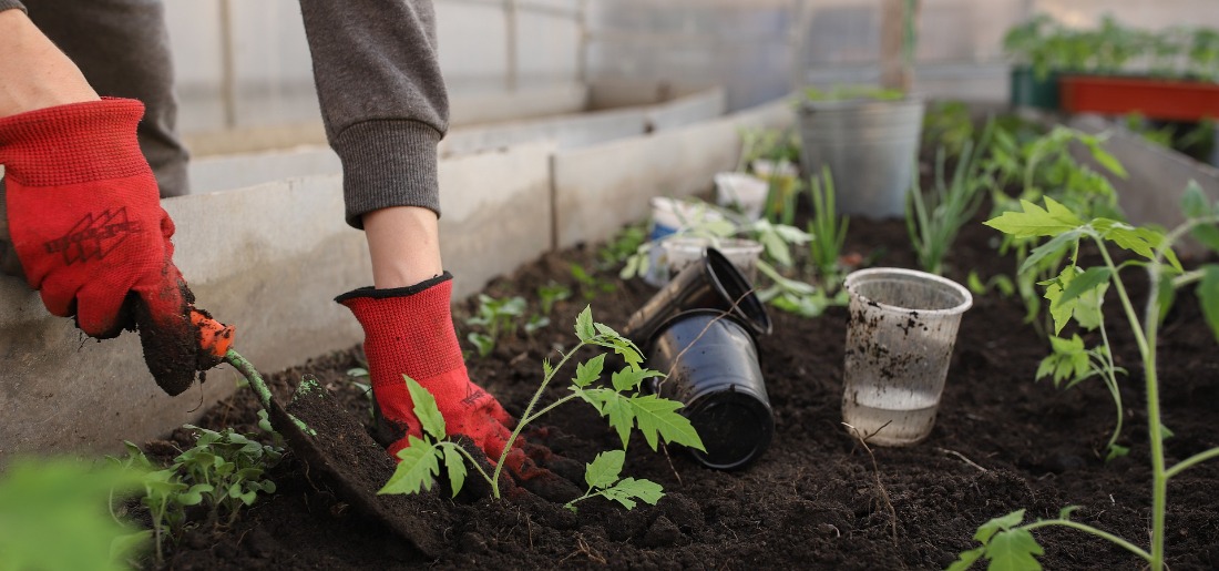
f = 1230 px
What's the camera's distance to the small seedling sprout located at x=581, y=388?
66 centimetres
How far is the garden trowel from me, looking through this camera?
67 centimetres
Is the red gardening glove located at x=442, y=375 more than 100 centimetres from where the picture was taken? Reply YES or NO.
NO
